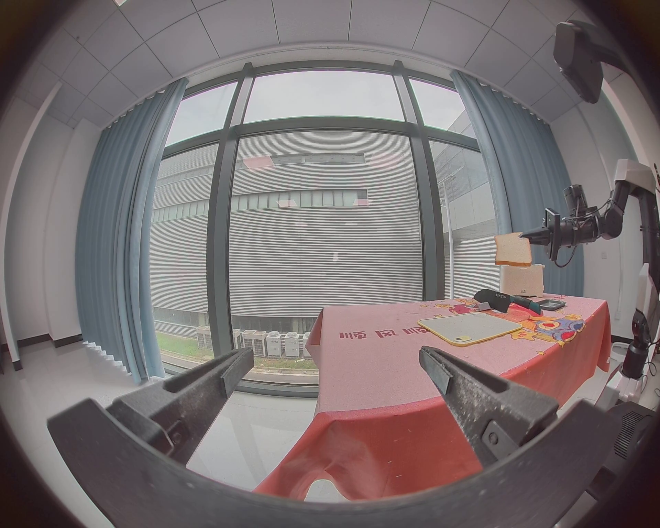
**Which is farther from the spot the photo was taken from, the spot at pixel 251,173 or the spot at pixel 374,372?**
spot at pixel 251,173

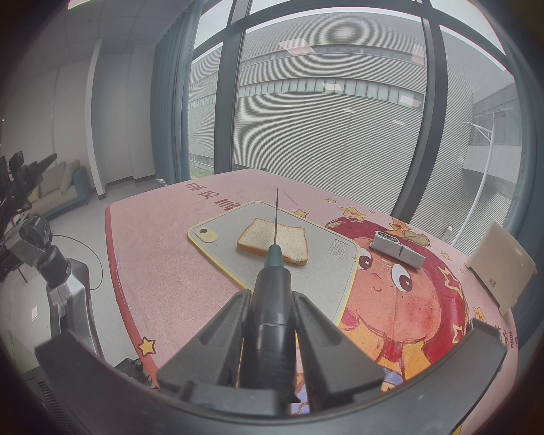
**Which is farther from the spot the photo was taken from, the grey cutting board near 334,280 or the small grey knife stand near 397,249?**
small grey knife stand

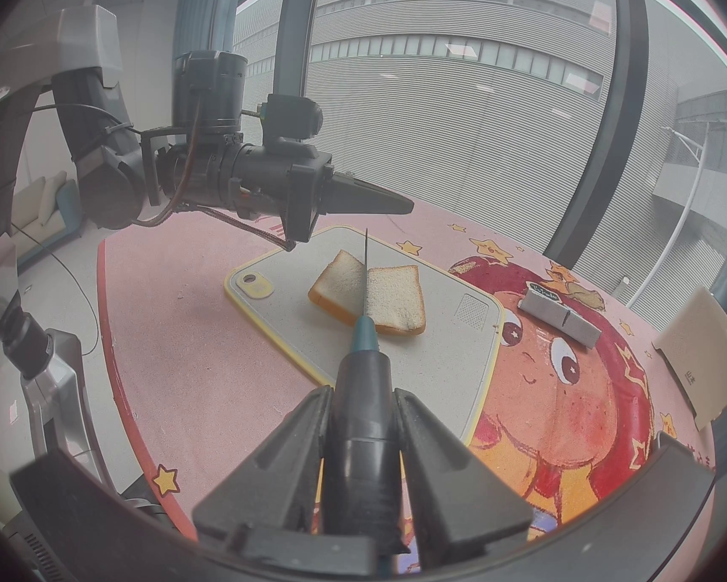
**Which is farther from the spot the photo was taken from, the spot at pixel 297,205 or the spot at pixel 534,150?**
spot at pixel 534,150

